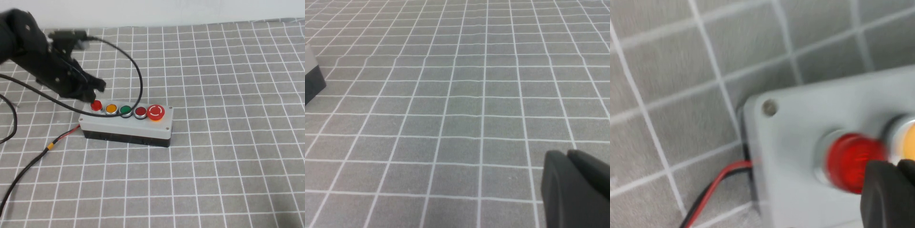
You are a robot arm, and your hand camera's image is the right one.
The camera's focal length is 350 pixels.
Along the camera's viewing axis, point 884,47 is 0.226 m out.
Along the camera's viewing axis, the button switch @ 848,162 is 0.139 m out.
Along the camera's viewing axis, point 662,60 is 0.202 m out.
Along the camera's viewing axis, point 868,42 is 0.224 m out.
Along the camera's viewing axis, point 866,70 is 0.224 m out.
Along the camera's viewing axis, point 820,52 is 0.218 m out.
